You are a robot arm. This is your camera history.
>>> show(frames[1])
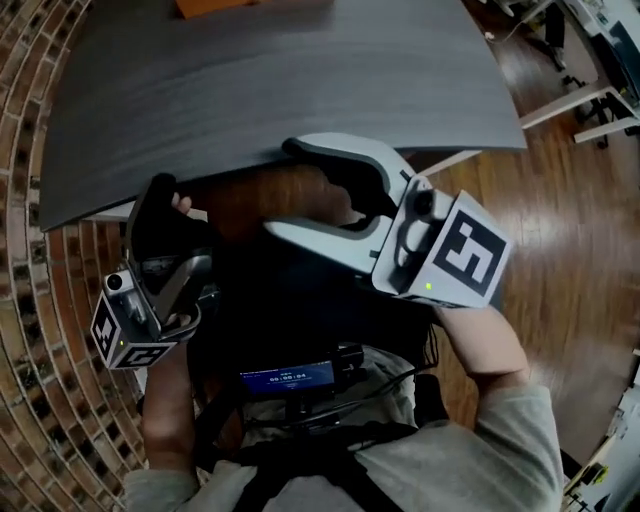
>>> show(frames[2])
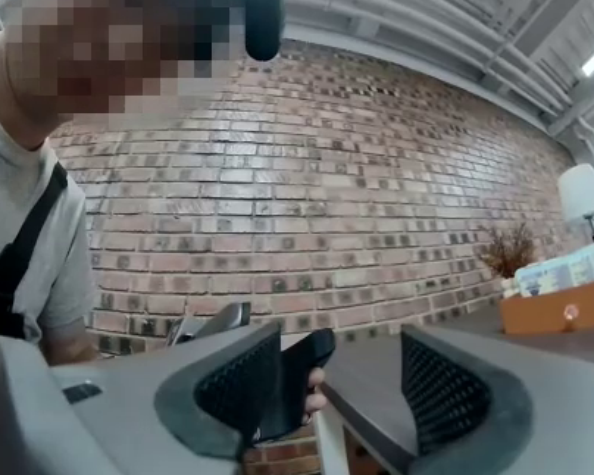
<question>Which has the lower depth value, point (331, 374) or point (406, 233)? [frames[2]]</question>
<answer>Point (331, 374)</answer>
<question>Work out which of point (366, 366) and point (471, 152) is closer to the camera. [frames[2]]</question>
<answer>Point (366, 366)</answer>
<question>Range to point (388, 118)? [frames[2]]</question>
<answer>885 millimeters</answer>
